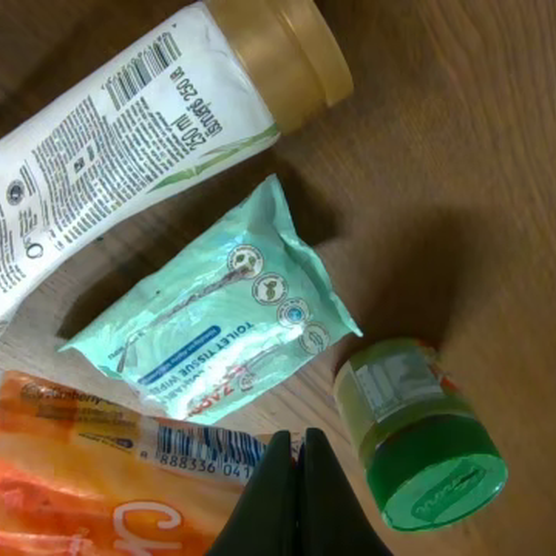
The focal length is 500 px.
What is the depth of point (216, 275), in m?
0.201
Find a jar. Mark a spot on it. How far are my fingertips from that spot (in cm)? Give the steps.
Where the fingertips would meet: pixel (298, 456), depth ≈ 9.5 cm
Jar: pixel (419, 442), depth ≈ 23.5 cm
Ahead = object depth − fingertip depth = 23.5 − 9.5 = 14.0 cm
Right of the fingertips ≈ 5.5 cm
Down from the fingertips ≈ 4.3 cm
Total distance = √(ahead² + right² + down²) = √(14.0² + 5.5² + 4.3²) = 15.6 cm
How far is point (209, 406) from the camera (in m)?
0.234
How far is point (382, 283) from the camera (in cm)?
26.7
